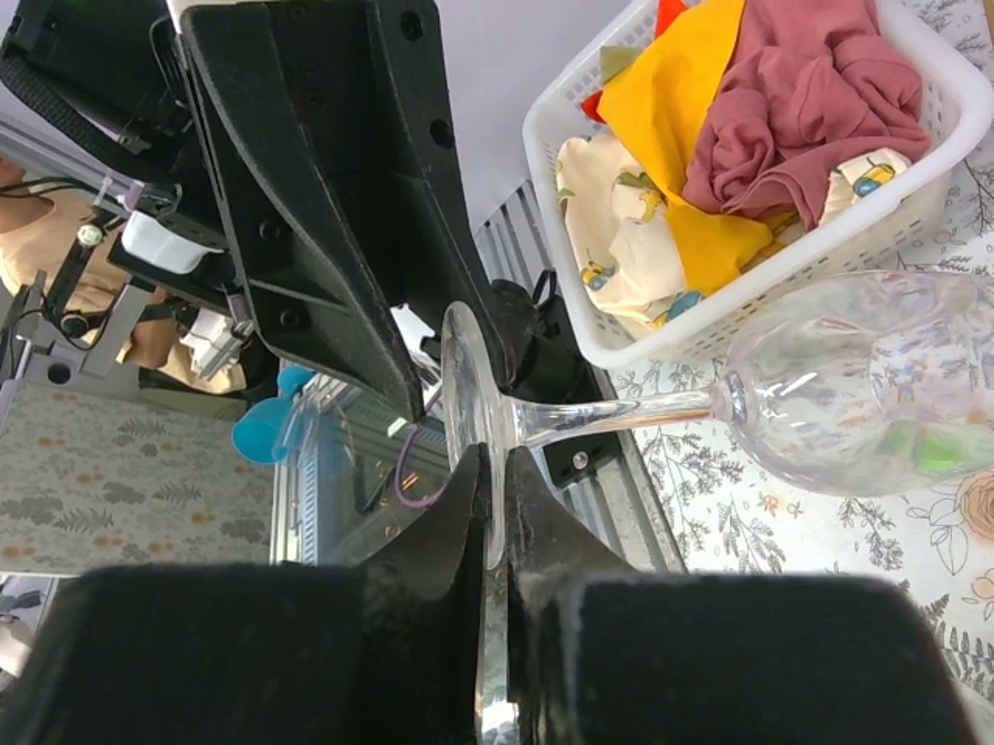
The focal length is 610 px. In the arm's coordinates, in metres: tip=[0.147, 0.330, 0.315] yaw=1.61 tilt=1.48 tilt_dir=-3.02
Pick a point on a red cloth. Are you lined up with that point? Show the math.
Red cloth: at (816, 93)
Going straight down, the gripper lands at: (884, 626)
Gap right in the image ≈ 0.084 m, ignoring height (the point only appears left of the landing spot because of the viewpoint)
Gap up in the image ≈ 0.275 m
Image right, in the arm's axes = (cos(yaw), sin(yaw)) = (cos(1.61), sin(1.61)) = (-0.039, 0.999)
Image up, in the arm's axes = (-sin(yaw), cos(yaw)) = (-0.999, -0.039)
Move = gap right × image right + gap up × image up = 0.084 × (-0.039, 0.999) + 0.275 × (-0.999, -0.039) = (-0.278, 0.073) m
New position = tip + move = (0.147, 0.330) + (-0.278, 0.073) = (-0.131, 0.403) m
Length of the move = √((-0.278)² + 0.073²) = 0.287 m
Lined up (within 0.02 m)? 0.287 ≥ 0.02, so no
